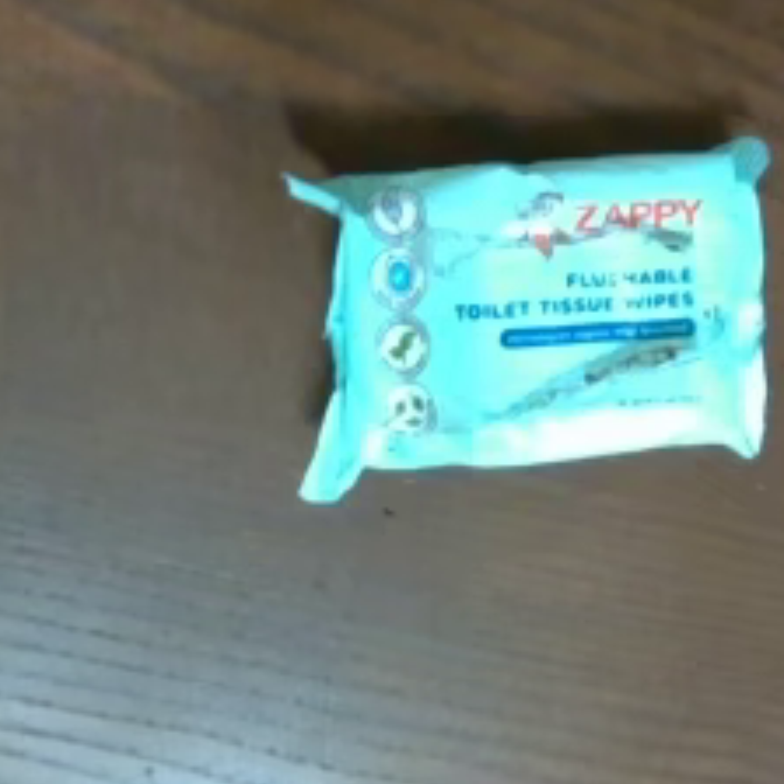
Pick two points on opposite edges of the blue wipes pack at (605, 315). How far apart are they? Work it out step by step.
Actual size ≈ 10.9 cm
Endpoints: (332, 337), (761, 303)
Size in the image = √((761 - 332)² + (337 - 303)²) = 430 px
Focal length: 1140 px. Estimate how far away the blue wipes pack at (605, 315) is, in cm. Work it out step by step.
Depth = focal length × actual size / size in the image = 1140 × 10.9 / 430 = 28.9 cm
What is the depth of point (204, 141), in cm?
28.1
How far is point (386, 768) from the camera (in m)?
0.319
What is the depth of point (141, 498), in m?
0.292
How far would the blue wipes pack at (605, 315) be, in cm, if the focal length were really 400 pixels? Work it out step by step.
Depth = focal length × actual size / size in the image = 400 × 10.9 / 430 = 10.1 cm
